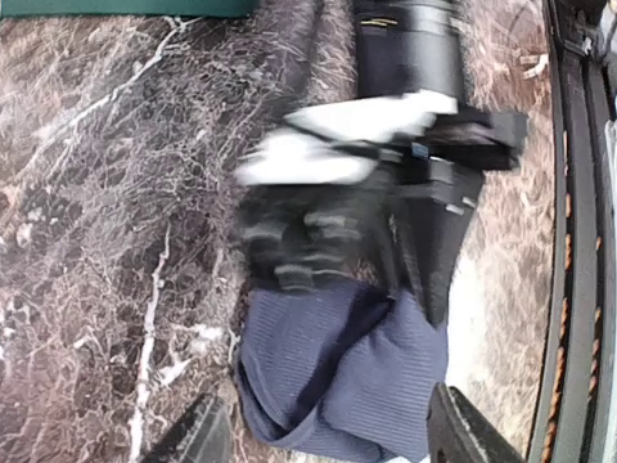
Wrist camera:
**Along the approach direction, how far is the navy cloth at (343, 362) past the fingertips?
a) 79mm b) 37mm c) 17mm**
a

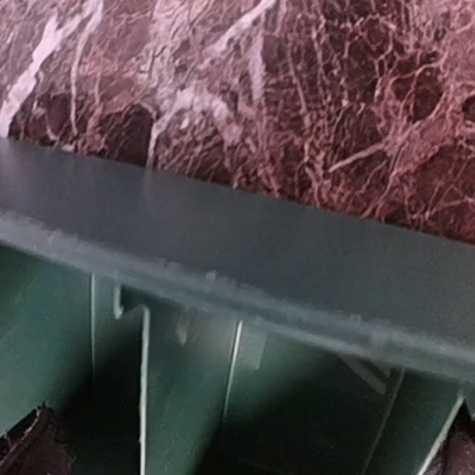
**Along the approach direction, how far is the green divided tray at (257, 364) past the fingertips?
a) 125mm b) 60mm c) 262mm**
b

